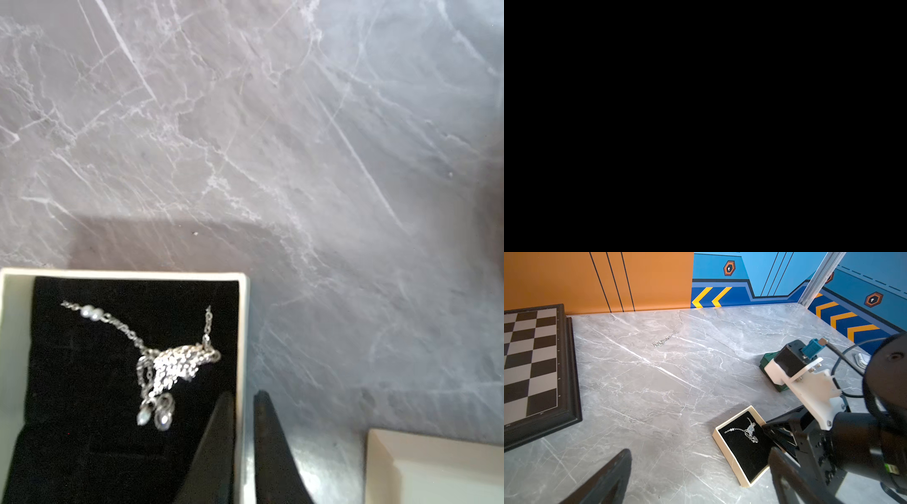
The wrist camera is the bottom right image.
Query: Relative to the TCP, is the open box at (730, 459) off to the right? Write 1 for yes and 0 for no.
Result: 1
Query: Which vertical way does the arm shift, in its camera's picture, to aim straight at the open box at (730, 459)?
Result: Down
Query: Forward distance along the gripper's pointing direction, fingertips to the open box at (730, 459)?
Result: 8 centimeters
